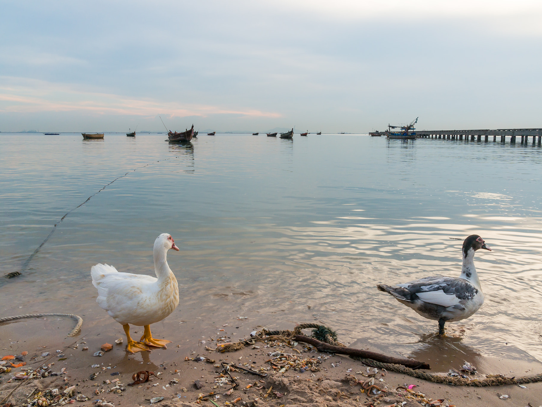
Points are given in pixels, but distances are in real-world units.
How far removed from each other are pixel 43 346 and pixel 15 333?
0.65 m

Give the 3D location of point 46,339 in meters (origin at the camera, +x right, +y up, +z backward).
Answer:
(-2.79, -1.70, -4.40)

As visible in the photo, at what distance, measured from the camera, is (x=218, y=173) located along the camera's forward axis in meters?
23.3

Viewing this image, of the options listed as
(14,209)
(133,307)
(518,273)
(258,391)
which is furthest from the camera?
(14,209)

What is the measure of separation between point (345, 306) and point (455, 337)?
1567 mm

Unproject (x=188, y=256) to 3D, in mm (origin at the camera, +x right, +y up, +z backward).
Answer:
(-1853, -1191, -7834)

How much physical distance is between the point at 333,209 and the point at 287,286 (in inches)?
257

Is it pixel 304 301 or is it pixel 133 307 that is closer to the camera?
pixel 133 307

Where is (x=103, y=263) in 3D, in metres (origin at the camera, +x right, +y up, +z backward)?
(-3.50, -1.25, -7.35)

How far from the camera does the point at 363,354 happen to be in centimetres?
376

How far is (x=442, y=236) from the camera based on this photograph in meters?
8.92

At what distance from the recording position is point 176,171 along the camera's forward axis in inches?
964

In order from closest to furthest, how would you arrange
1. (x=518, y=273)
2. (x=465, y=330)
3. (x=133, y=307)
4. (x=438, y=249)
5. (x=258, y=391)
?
(x=258, y=391), (x=133, y=307), (x=465, y=330), (x=518, y=273), (x=438, y=249)

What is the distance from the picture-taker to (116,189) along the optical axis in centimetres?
1661

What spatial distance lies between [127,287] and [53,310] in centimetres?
201

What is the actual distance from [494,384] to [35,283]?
7.17 metres

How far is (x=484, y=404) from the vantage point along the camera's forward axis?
3157 mm

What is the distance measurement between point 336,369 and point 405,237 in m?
6.01

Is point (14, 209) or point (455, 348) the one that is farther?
point (14, 209)

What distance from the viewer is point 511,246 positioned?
8060 millimetres

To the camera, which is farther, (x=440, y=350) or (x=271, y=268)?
(x=271, y=268)

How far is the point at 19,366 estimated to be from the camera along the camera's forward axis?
3.79 meters

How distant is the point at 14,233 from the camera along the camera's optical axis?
9.57 meters
